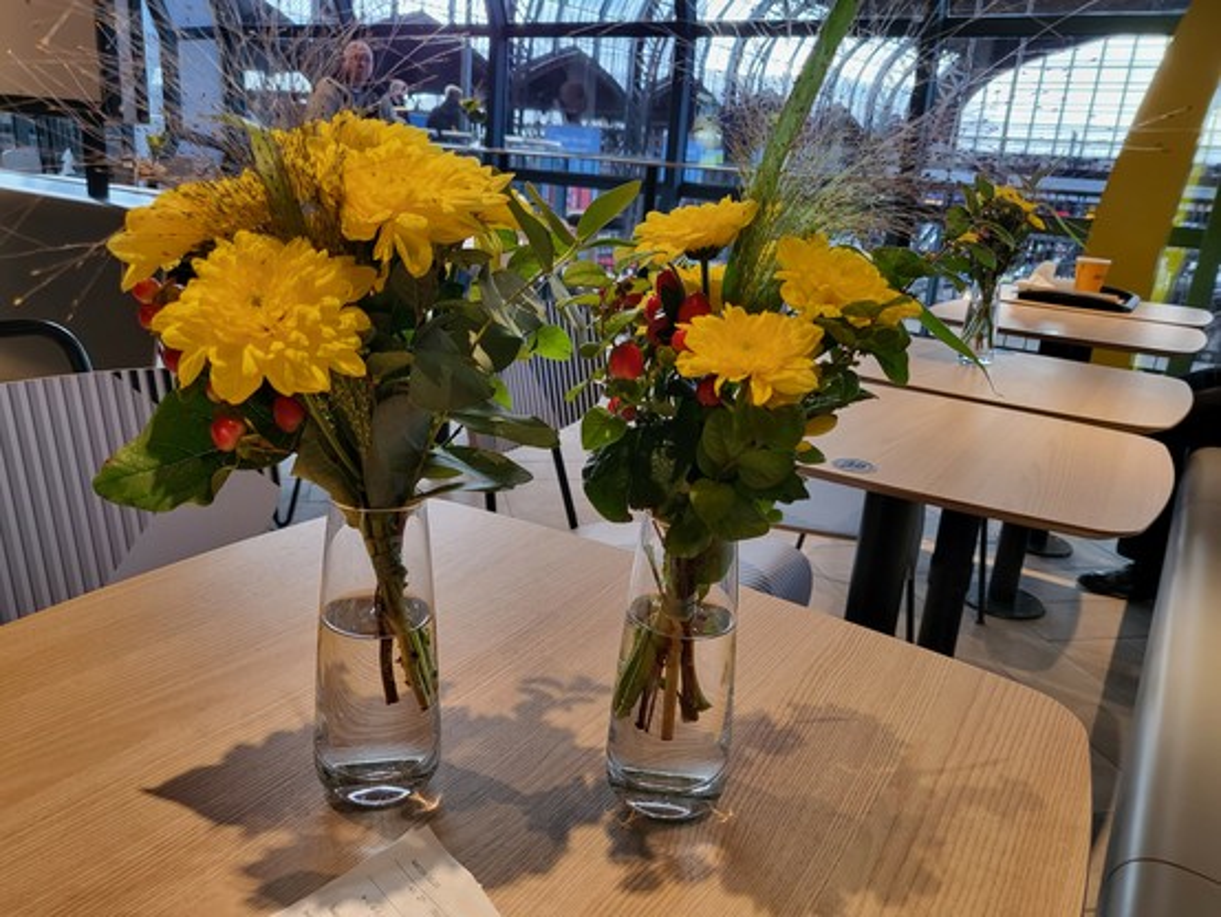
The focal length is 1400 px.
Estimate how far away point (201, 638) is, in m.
1.059
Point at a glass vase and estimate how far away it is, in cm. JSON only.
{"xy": [375, 657], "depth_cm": 82.6}
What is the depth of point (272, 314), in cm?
69.0
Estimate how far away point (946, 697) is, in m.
1.057
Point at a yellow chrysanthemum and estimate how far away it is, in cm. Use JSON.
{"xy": [267, 318], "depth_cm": 69.0}
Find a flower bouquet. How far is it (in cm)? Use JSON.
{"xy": [347, 338], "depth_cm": 70.8}
